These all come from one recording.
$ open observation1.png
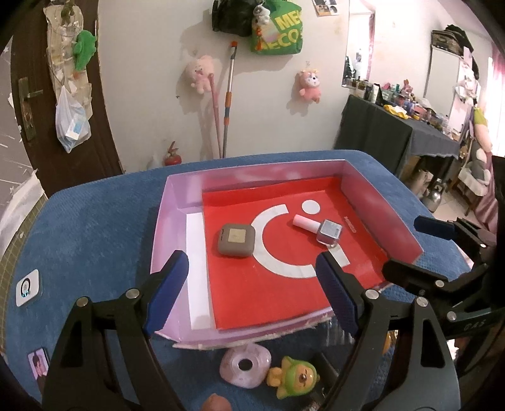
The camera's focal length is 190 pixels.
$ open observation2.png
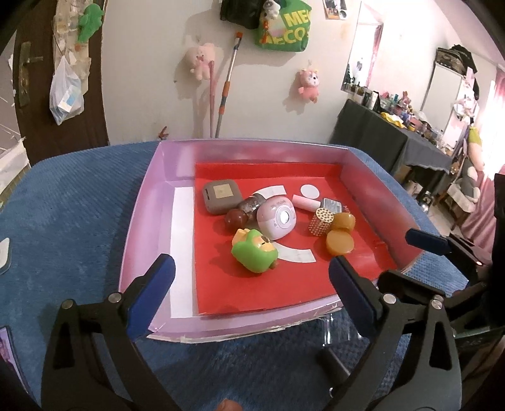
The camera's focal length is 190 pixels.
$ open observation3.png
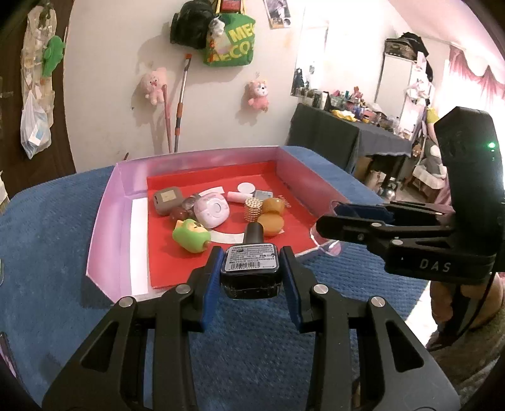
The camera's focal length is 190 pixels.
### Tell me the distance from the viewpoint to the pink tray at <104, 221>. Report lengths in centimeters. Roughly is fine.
18cm or so.

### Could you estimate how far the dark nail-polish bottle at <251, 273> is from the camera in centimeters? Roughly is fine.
Approximately 10cm.

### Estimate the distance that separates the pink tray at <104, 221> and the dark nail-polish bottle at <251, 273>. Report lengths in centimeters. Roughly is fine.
Estimated: 19cm.

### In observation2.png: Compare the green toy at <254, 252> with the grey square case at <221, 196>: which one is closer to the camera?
Looks like the green toy.

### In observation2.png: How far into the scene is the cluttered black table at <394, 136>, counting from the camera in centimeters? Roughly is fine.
It's about 92cm away.

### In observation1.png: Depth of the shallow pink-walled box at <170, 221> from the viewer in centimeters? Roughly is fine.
It's roughly 26cm from the lens.

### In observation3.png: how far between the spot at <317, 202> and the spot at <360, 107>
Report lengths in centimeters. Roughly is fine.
Roughly 178cm.

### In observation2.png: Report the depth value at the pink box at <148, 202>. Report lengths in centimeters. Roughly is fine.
18cm from the camera.

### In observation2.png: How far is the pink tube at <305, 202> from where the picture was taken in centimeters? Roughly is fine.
That's 27cm.

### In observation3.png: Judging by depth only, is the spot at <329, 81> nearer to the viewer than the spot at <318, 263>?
no

